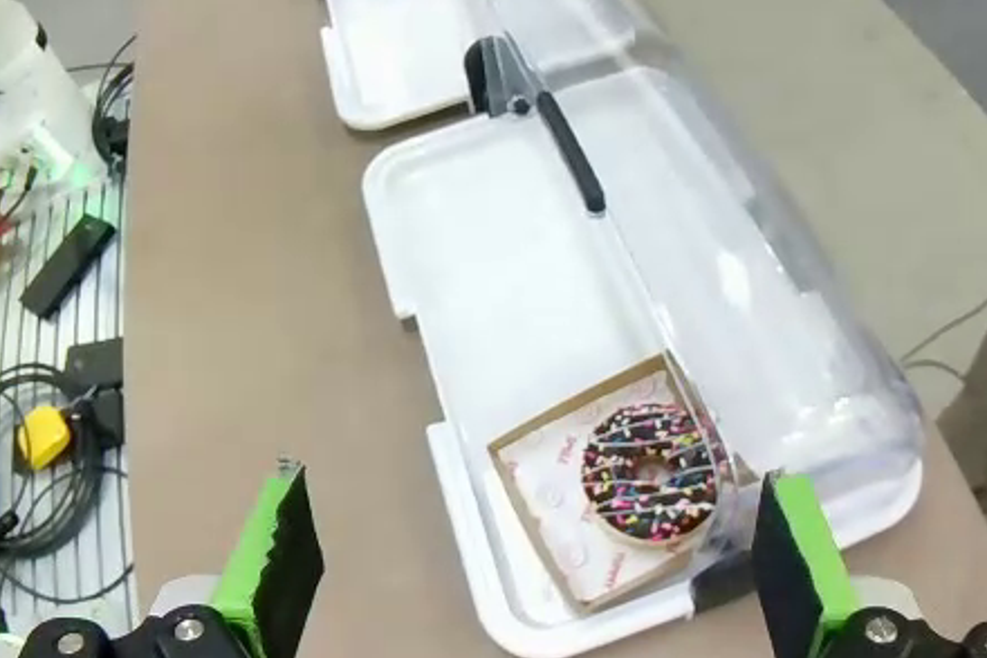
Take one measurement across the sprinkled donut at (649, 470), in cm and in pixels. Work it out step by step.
Physical size ≈ 9.1 cm
Edges: (617, 412), (679, 537)
Apparent size = √((679 - 617)² + (537 - 412)²) = 140 px
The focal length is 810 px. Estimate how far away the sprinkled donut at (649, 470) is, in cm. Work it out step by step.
Depth = focal length × physical size / apparent size = 810 × 9.1 / 140 = 52.6 cm
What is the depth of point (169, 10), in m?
0.99
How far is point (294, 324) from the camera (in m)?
0.66
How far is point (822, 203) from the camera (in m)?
1.71
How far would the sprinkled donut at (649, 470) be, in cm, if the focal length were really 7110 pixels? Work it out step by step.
Depth = focal length × physical size / apparent size = 7110 × 9.1 / 140 = 462.1 cm
